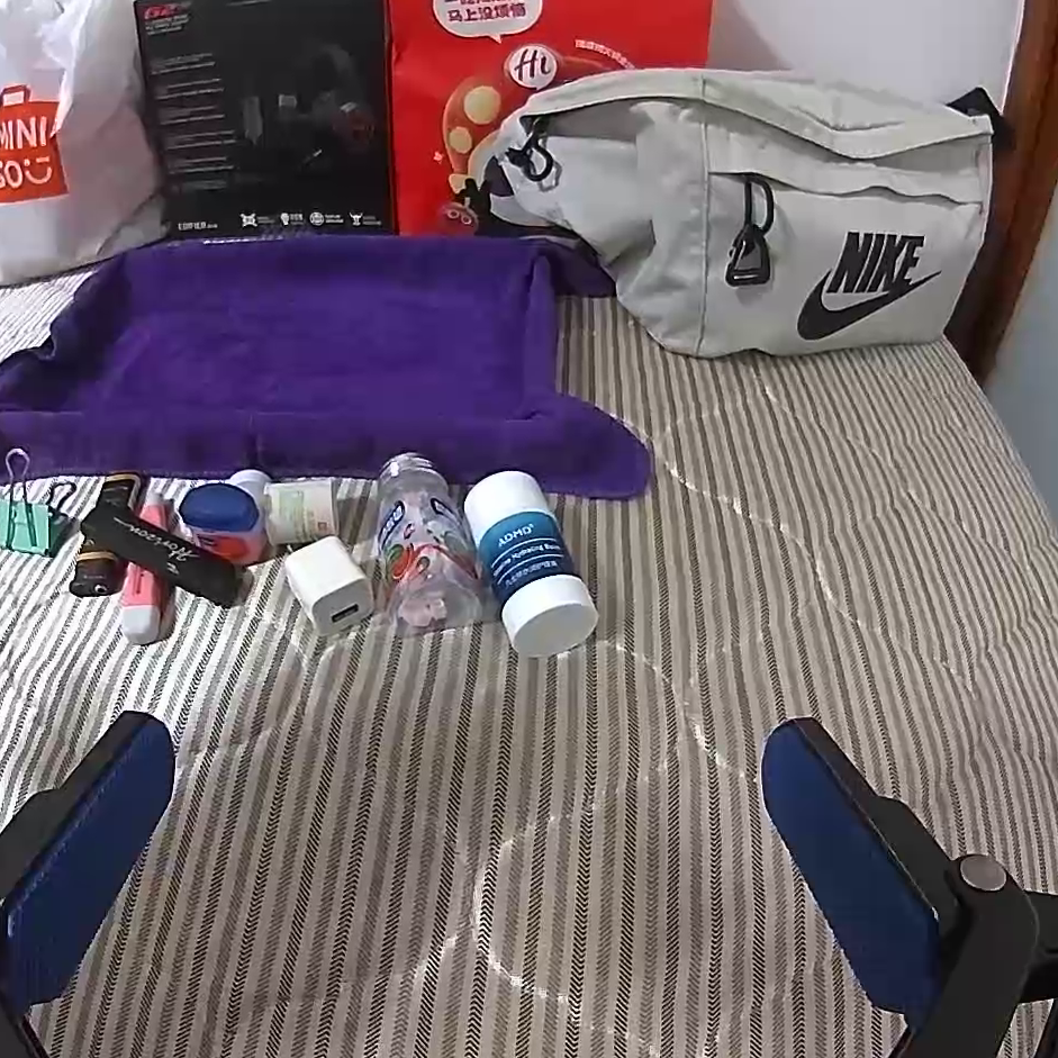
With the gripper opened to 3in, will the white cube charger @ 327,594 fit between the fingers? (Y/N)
Y

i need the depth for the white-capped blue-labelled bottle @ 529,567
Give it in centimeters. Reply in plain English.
The white-capped blue-labelled bottle @ 529,567 has a depth from the camera of 26.5cm.

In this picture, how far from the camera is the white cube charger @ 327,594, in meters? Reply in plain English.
Looking through the camera, the white cube charger @ 327,594 is about 0.269m away.

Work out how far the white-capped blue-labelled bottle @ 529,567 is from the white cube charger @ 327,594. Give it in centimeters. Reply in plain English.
The vector from the white-capped blue-labelled bottle @ 529,567 to the white cube charger @ 327,594 has a length of 8.0cm.

